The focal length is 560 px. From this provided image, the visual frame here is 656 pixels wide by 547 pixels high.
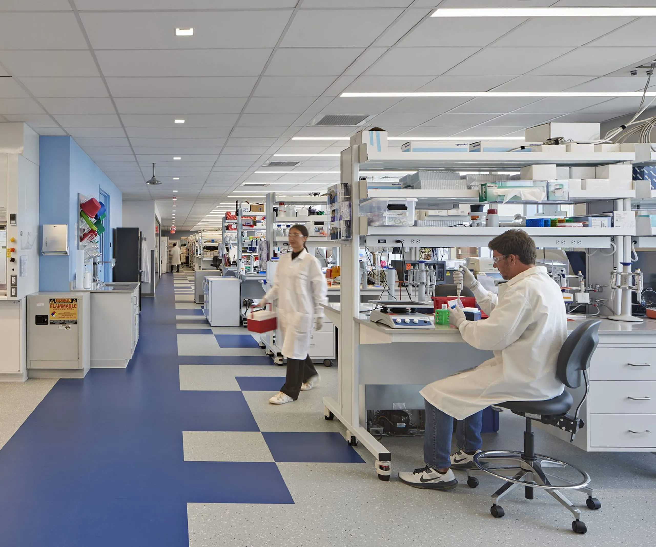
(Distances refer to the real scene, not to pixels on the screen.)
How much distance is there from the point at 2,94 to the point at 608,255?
17.1 feet

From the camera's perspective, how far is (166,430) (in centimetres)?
401

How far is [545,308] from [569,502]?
933 millimetres

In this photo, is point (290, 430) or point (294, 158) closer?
point (290, 430)

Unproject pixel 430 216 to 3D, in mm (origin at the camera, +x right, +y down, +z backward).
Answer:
(699, -389, -3842)

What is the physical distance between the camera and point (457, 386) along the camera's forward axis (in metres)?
2.91

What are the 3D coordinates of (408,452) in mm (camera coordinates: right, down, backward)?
(518, 1158, -3650)

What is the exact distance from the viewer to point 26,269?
5727 millimetres

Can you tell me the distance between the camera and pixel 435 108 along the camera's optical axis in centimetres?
599

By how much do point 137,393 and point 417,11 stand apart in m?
3.85

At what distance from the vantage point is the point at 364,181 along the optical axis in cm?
349

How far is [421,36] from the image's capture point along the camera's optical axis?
155 inches

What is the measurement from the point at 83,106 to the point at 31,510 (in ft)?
13.4

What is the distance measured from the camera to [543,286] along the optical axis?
2.73m

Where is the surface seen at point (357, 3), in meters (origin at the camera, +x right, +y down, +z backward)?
(0.18, -1.62, -3.38)

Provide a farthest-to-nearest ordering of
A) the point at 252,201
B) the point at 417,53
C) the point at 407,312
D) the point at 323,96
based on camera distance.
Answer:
the point at 252,201
the point at 323,96
the point at 417,53
the point at 407,312

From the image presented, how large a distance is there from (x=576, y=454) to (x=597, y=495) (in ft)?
2.18

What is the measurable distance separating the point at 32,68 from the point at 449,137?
5008 mm

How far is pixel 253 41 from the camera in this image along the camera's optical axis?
13.0 feet

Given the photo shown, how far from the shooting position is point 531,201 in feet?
11.7

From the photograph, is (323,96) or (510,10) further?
(323,96)

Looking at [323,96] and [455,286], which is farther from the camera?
[323,96]

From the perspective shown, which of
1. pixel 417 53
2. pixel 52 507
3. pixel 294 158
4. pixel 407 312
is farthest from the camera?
pixel 294 158
